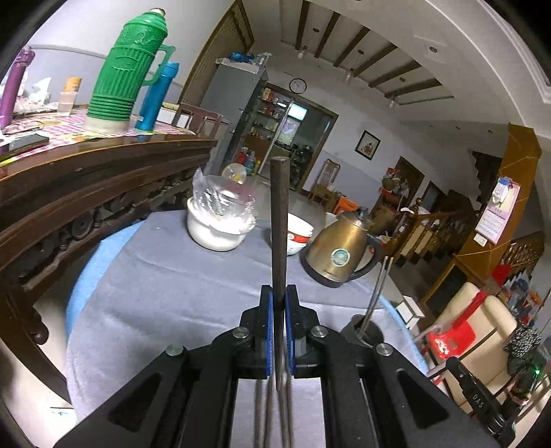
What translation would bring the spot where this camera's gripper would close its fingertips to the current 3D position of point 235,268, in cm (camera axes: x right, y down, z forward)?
(-9.1, 4.0, 35.5)

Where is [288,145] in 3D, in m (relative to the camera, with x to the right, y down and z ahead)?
(0.326, -2.091, 4.582)

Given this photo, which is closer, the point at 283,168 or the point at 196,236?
the point at 283,168

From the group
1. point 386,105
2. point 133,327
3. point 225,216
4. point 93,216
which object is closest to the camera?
point 133,327

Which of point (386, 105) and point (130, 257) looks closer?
point (130, 257)

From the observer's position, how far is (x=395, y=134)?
3.953 m

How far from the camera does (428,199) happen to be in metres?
4.638

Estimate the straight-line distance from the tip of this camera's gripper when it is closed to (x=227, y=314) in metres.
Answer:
0.267

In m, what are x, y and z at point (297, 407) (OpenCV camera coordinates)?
(0.035, 0.261, 0.244)

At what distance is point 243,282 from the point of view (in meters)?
0.456

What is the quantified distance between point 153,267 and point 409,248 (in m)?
3.525

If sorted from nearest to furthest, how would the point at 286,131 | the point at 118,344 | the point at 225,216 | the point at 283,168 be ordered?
1. the point at 283,168
2. the point at 118,344
3. the point at 225,216
4. the point at 286,131

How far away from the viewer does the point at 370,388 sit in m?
0.052

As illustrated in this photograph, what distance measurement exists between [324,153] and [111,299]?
469.7 centimetres

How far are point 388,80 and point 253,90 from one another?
217.3 cm

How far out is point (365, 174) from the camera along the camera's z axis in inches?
175.33

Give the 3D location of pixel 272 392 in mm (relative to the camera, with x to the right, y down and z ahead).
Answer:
(-2, 235, 258)

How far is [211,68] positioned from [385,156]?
4112mm

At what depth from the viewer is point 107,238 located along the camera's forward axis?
0.342 m

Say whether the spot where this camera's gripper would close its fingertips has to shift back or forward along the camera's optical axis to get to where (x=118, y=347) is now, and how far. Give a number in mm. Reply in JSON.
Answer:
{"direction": "forward", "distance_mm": 70}

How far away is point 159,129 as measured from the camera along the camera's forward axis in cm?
55.5

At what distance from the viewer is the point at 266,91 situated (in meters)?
3.789

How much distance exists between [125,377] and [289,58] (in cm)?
500.6

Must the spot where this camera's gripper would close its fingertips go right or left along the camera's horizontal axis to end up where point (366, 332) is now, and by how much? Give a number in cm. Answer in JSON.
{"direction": "right", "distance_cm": 17.5}

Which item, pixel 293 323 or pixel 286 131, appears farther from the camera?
pixel 286 131

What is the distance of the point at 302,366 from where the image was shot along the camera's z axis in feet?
0.205
